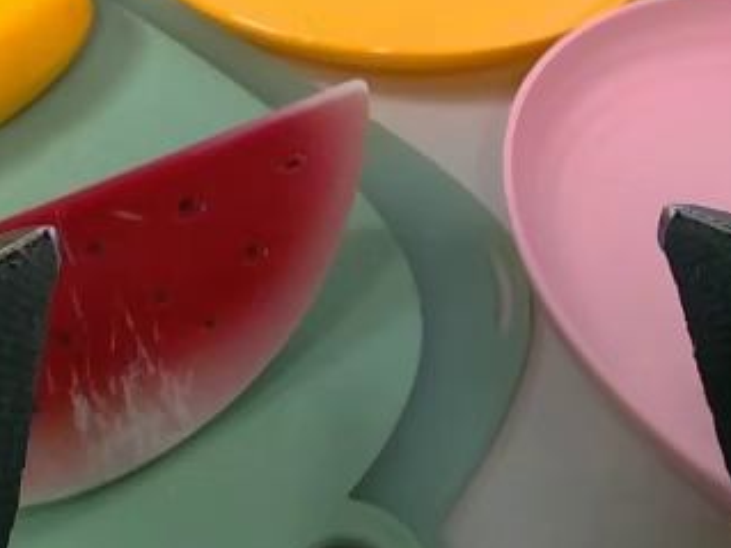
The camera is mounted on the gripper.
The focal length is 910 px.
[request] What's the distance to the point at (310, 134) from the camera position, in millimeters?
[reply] 182
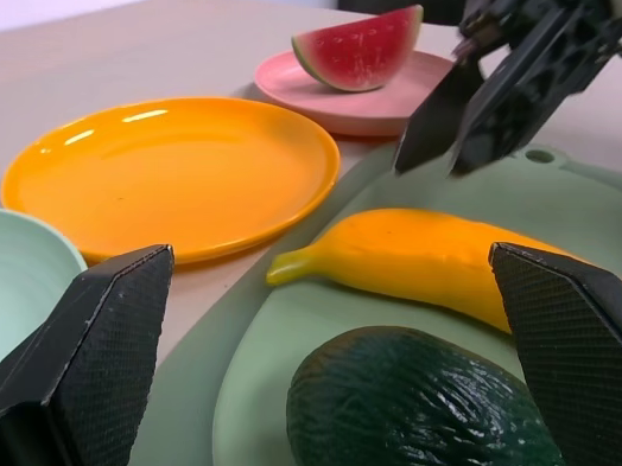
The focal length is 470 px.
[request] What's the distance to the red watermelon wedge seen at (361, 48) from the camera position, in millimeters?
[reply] 384
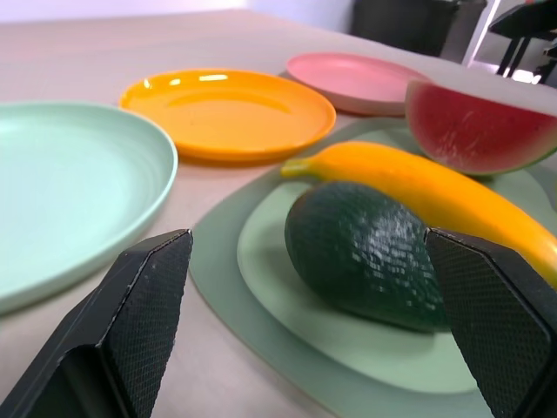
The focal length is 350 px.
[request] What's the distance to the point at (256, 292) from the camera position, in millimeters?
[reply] 163
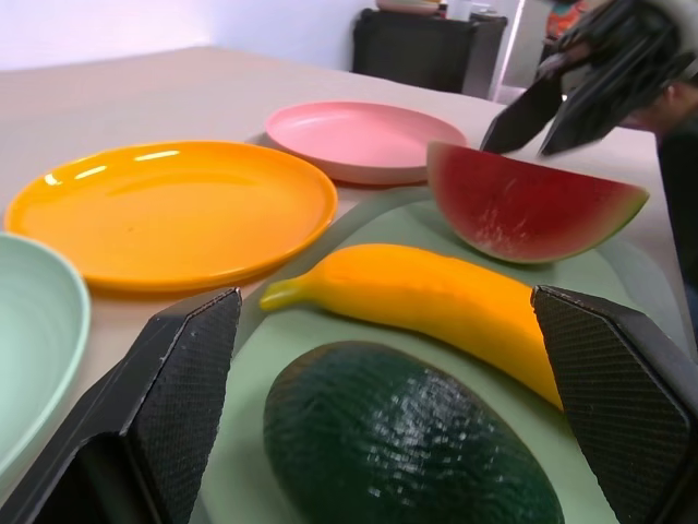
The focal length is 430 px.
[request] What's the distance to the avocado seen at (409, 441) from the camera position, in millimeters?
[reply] 103
